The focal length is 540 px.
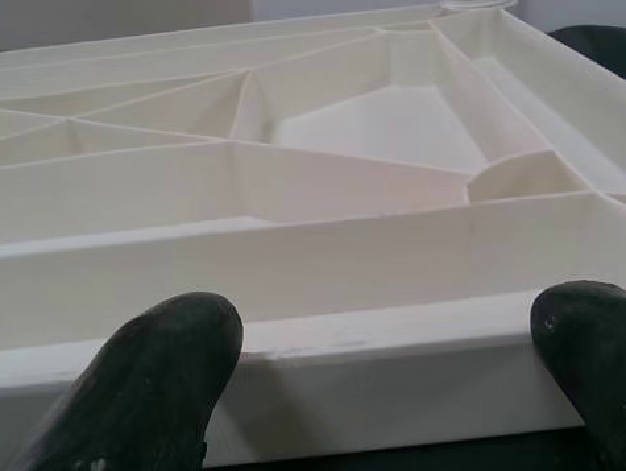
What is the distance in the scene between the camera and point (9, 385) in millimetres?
94

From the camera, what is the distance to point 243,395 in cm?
10.2

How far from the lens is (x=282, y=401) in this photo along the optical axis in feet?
0.338

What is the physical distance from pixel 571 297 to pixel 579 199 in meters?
0.045

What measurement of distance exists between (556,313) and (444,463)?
4.4cm

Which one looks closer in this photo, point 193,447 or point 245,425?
point 193,447

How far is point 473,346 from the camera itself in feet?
0.313

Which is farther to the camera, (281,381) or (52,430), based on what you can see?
(281,381)

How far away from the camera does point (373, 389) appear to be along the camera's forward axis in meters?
0.100

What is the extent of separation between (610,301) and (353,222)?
0.193 feet

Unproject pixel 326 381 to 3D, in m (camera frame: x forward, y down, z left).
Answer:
(0.099, 0.028, -0.003)

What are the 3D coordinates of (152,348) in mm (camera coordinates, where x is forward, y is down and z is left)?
(73, 15, 22)

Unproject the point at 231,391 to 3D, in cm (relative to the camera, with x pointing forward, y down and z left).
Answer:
(10.1, 3.0, 1.5)

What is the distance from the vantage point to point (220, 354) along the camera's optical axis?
8.6 centimetres

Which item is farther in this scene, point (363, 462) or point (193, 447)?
point (363, 462)

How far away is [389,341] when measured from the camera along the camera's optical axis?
0.095 metres

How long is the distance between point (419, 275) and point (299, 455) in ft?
0.160

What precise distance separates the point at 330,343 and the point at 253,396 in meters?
0.020

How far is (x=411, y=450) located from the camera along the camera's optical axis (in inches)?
4.51

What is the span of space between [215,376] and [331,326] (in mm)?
25

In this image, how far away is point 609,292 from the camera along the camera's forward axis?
0.272ft
